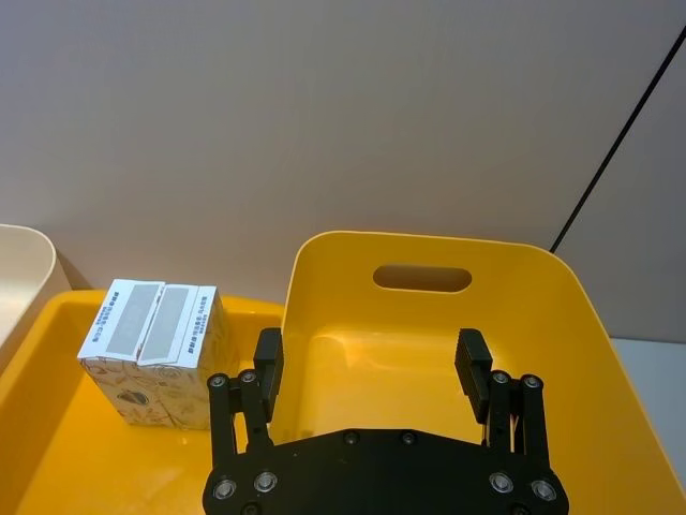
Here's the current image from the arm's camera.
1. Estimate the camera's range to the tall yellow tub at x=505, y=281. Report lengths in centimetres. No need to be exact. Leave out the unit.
34
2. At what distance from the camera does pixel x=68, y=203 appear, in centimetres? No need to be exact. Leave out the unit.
32
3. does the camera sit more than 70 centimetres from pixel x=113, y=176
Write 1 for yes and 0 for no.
0
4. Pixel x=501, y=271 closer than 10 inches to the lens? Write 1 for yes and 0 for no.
0
